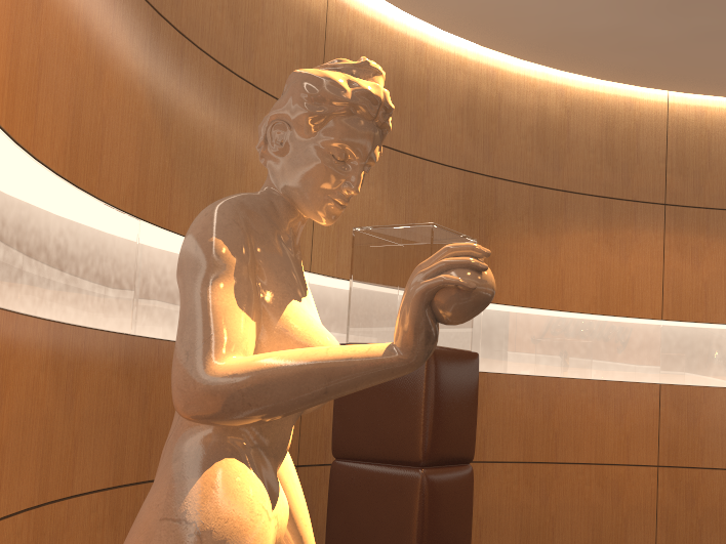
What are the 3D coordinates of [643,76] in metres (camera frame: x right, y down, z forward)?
(1.72, -1.20, 5.54)

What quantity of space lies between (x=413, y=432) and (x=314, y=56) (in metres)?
1.93

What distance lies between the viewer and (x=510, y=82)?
5481 millimetres

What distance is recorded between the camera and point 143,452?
325 cm

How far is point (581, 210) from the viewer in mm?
5617

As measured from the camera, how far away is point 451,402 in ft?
12.2

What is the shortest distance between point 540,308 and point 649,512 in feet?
4.77

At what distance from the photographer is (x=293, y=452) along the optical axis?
423 centimetres

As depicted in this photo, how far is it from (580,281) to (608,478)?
4.03ft

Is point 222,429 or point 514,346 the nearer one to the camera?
point 222,429

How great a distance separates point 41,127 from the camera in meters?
2.44

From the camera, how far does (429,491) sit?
3562 millimetres

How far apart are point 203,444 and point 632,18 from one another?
415 cm

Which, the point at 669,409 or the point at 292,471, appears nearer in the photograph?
the point at 292,471

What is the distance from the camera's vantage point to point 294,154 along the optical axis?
57.4 inches

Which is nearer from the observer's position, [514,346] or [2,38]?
[2,38]

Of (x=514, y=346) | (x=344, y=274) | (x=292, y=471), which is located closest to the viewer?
(x=292, y=471)

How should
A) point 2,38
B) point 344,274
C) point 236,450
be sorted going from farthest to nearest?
point 344,274, point 2,38, point 236,450

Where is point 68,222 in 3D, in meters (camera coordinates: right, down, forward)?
(-0.85, -0.14, 2.68)

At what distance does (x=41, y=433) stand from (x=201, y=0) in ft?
6.18

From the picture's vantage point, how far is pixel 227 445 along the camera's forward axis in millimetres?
1259

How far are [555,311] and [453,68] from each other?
157 cm

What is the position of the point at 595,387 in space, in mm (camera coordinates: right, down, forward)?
(1430, 713, 5515)
